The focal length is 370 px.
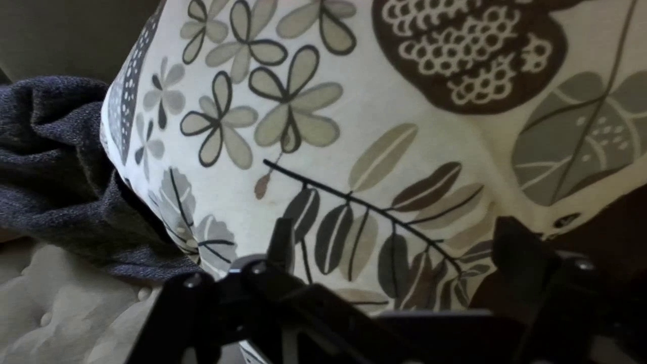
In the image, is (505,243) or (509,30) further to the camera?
(509,30)

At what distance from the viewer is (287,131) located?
0.21m

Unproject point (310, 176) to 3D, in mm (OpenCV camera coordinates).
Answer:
(-9, -5, 215)

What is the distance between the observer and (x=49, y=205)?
44.9 cm

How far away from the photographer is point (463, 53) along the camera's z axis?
0.637ft

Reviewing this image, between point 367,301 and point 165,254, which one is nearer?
point 367,301

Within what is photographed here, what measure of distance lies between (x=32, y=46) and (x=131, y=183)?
25.9 centimetres

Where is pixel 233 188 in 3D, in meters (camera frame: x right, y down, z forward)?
(-0.057, 0.003, 0.230)

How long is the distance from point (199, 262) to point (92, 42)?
309 mm

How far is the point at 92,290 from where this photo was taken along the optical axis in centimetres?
52.2

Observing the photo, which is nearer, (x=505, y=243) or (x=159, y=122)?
(x=505, y=243)

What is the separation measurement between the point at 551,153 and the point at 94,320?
56.1 centimetres

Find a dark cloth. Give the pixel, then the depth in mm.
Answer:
(55, 167), 427 mm

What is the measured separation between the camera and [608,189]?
244 mm

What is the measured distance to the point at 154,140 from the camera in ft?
0.84

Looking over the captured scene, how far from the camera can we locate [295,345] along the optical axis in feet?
0.32

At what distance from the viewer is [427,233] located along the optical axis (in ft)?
0.73

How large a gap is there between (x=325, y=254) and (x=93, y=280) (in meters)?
0.46
